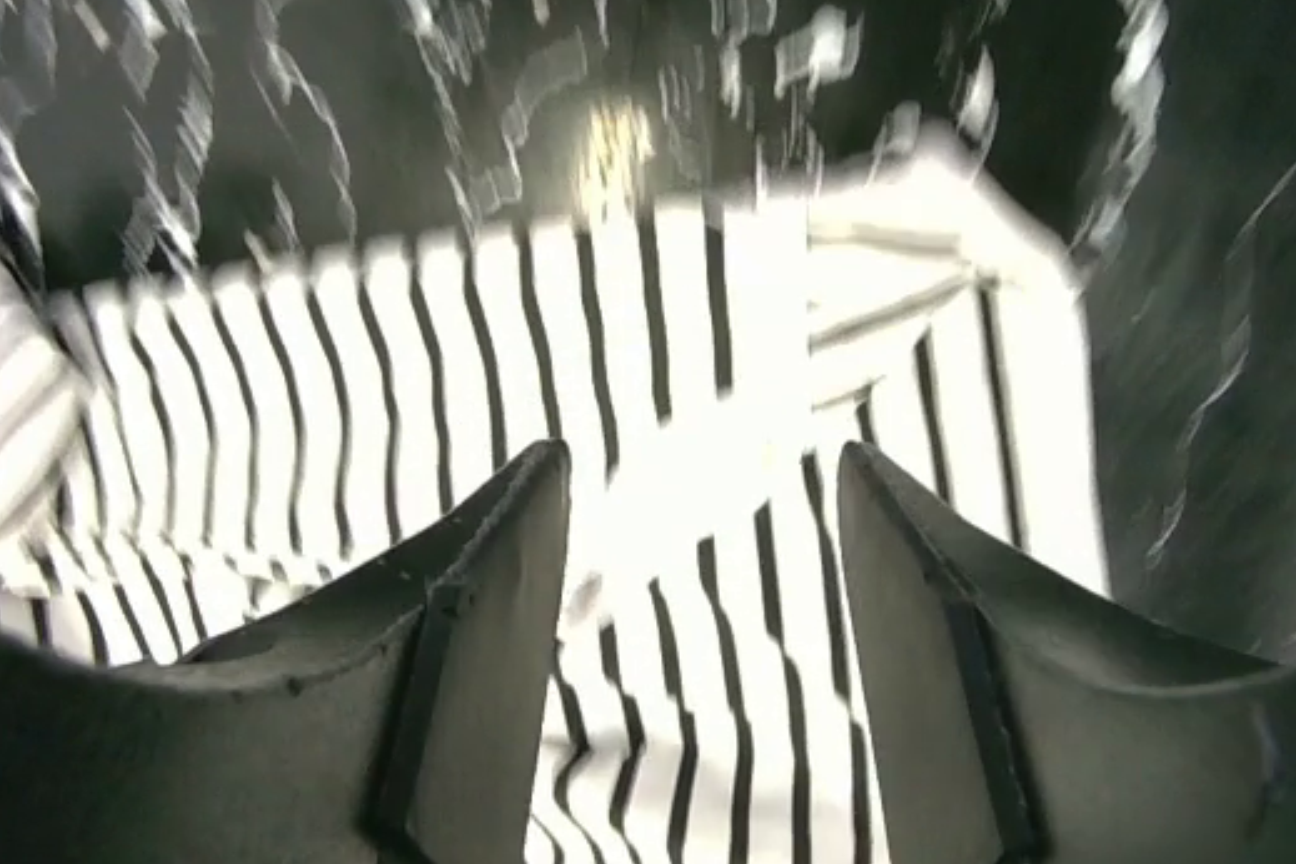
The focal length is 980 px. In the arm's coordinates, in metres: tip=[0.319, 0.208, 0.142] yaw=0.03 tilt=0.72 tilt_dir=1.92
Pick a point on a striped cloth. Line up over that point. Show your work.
Striped cloth: pixel (288, 413)
Where the gripper would land: (832, 317)
Offset right in the image ≈ -0.182 m
Offset up in the image ≈ -0.039 m
Image right, in the arm's axes = (cos(yaw), sin(yaw)) = (cos(0.03), sin(0.03)) = (1.000, 0.030)
Image up, in the arm's axes = (-sin(yaw), cos(yaw)) = (-0.030, 1.000)
Move = offset right × image right + offset up × image up = -0.182 × (1.000, 0.030) + (-0.039) × (-0.030, 1.000) = (-0.181, -0.044) m
Target = tip + move = (0.319, 0.208) + (-0.181, -0.044) = (0.138, 0.164) m
Length of the move = √((-0.181)² + (-0.044)²) = 0.186 m
Lined up already (within 0.02 m)? 0.186 ≥ 0.02, so no
